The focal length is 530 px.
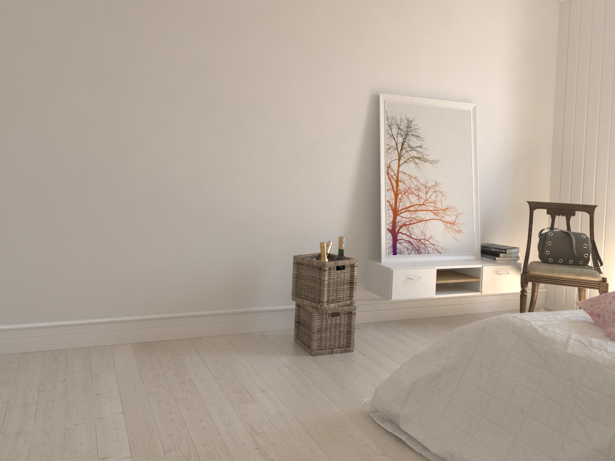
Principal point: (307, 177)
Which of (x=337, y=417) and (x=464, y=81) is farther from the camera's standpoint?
(x=464, y=81)

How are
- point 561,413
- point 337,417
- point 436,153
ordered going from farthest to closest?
point 436,153 > point 337,417 > point 561,413

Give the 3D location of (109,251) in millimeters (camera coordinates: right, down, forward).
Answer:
(-1129, 426, 3024)

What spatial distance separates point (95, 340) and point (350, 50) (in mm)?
2405

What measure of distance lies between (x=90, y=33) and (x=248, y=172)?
1.20 m

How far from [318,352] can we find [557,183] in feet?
8.38

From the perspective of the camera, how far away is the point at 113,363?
276 centimetres

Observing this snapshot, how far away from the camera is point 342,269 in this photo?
10.2 ft

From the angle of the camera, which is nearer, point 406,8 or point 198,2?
point 198,2

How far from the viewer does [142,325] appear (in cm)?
310

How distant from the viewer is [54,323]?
114 inches

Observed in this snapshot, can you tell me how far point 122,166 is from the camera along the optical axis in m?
3.03

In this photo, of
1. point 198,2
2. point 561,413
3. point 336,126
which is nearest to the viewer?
point 561,413

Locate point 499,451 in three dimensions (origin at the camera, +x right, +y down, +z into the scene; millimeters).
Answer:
(648, 923, 1784)

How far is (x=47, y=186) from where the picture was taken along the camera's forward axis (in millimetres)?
2883

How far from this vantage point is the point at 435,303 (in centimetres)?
395

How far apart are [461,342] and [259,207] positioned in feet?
5.27

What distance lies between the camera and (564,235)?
3609 millimetres

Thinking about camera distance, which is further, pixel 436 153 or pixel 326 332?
pixel 436 153

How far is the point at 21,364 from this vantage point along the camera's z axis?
8.82 ft

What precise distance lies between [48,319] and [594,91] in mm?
4047

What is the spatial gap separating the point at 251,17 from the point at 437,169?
168 cm

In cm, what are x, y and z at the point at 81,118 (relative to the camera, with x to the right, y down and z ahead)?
(-125, -33, 294)
